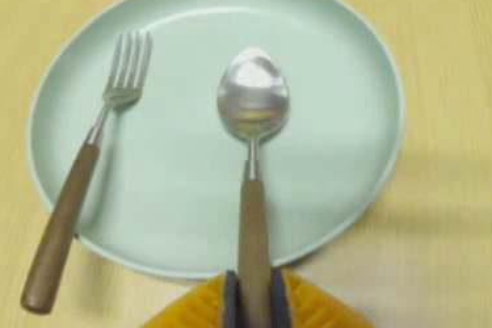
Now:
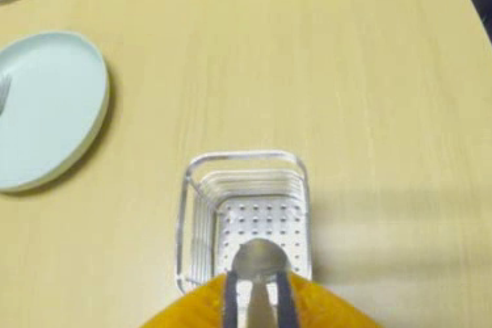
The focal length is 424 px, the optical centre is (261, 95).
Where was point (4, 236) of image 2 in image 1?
out of view
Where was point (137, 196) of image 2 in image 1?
[473, 286]
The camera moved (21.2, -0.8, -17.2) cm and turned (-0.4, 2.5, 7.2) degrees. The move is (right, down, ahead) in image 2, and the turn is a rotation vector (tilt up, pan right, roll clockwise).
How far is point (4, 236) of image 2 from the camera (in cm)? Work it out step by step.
Same point in image 1: out of view, so can't triangulate
Depth by eye ≈ 32.1 cm
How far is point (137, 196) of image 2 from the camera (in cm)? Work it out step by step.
Same point in image 1: (473, 286)
Lens distortion: too large to triangulate
Depth by eye ≈ 34.0 cm
